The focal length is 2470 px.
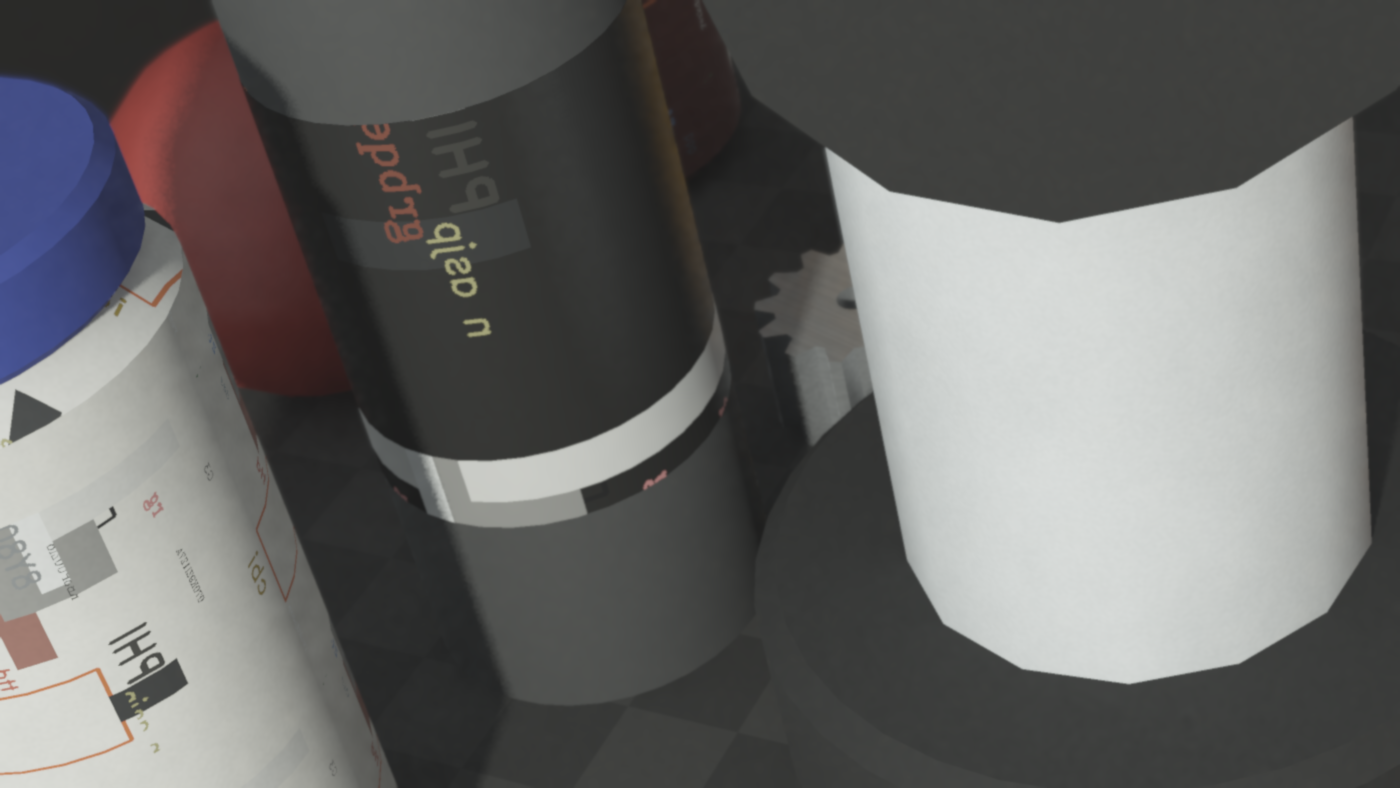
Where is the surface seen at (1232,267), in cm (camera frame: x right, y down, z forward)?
(6.5, -1.5, 30.2)

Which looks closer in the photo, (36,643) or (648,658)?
(36,643)

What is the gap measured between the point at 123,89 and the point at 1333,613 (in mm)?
786

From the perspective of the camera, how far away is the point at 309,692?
13.36 inches

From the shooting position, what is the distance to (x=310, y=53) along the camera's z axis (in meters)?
0.34

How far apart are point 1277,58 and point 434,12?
119 millimetres

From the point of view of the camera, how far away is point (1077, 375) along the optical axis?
0.31 m

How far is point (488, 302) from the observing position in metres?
0.36

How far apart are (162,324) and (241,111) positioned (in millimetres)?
154

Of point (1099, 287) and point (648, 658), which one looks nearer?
point (1099, 287)

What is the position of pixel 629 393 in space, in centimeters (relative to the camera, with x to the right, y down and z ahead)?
(-1.1, 0.0, 37.7)

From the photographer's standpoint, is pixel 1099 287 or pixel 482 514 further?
pixel 482 514

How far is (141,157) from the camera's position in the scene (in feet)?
1.49

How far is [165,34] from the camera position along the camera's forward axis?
105.7 centimetres

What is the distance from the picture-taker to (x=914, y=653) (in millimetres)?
354

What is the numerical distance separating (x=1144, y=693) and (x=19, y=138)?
0.17 metres

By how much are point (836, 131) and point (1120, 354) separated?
0.06 metres

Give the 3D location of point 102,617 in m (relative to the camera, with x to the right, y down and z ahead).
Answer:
(-0.074, 0.028, 0.306)

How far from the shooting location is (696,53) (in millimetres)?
510

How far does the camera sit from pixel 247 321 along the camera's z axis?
45.4cm

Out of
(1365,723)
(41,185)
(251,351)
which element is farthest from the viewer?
(251,351)

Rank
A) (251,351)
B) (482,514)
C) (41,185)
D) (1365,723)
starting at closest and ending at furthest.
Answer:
(41,185) < (1365,723) < (482,514) < (251,351)

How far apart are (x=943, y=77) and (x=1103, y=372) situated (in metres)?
0.06
